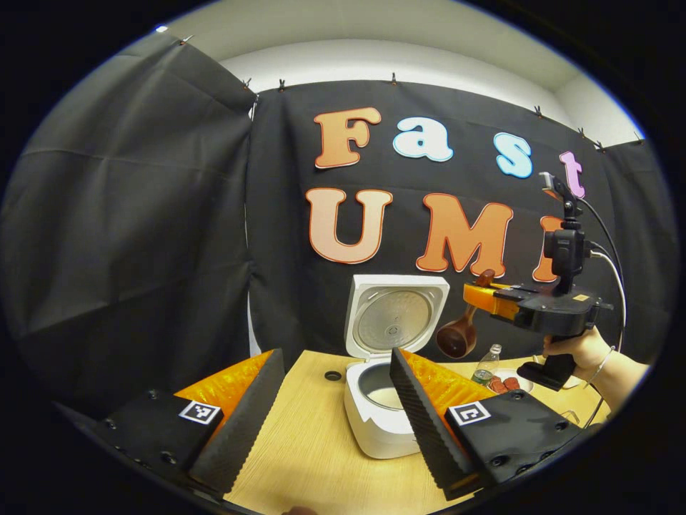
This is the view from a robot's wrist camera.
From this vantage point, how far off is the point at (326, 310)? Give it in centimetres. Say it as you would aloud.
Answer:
Ninety-three centimetres
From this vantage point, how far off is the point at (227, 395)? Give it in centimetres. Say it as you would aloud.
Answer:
Eight centimetres
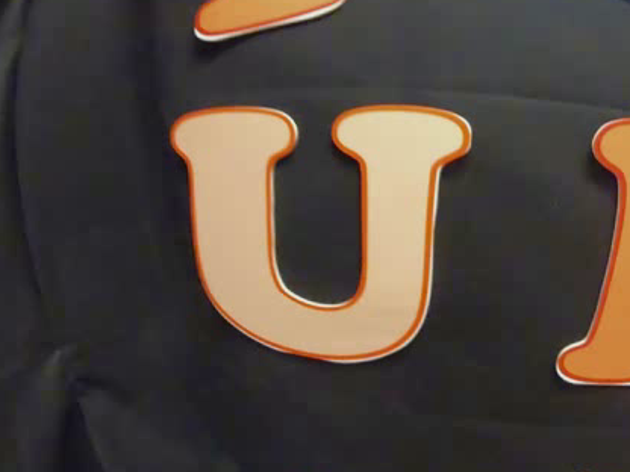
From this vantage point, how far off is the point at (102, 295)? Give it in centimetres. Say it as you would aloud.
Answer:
Sixty-five centimetres
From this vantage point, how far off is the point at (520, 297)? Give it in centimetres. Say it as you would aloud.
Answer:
Forty-three centimetres
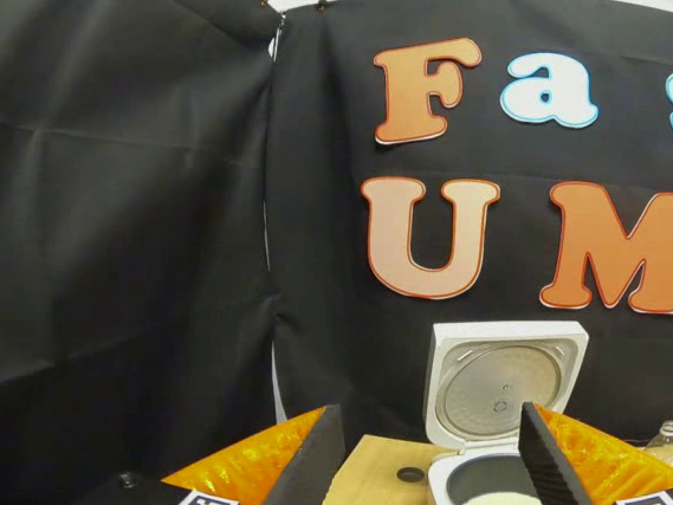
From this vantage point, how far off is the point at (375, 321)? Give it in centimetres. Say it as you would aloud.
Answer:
Ninety-five centimetres
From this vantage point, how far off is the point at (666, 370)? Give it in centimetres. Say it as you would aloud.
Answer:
Fifty-nine centimetres
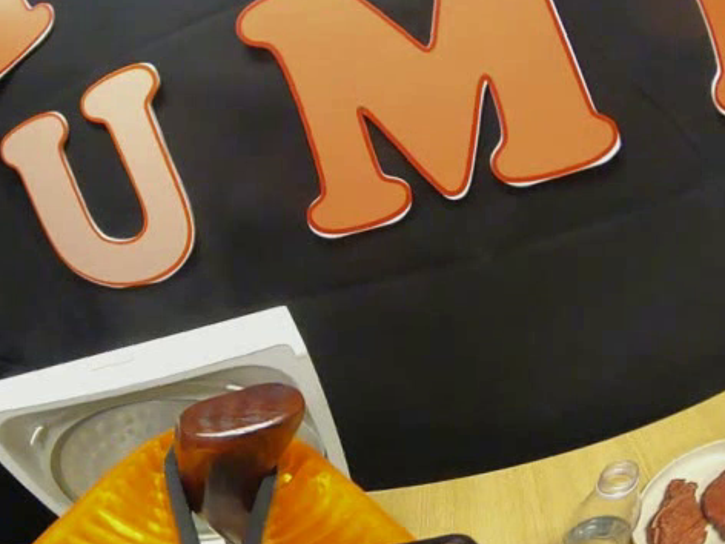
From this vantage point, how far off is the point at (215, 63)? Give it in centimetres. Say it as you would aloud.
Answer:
Fifty centimetres
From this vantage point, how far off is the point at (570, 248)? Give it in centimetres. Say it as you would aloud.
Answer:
Fifty-five centimetres
